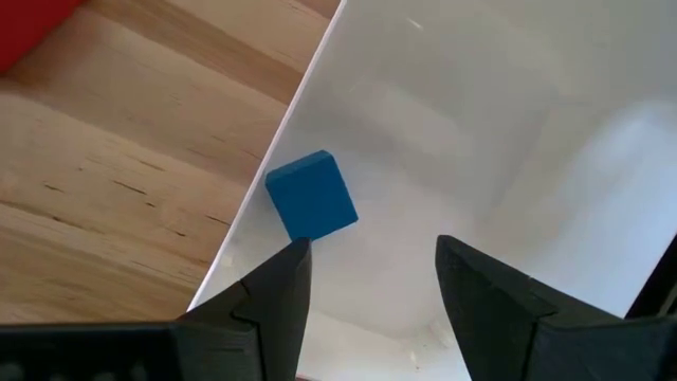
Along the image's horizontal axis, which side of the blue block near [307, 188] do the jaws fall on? Right
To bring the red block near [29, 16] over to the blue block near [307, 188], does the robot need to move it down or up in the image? Down
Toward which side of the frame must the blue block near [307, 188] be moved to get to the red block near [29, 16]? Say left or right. Left
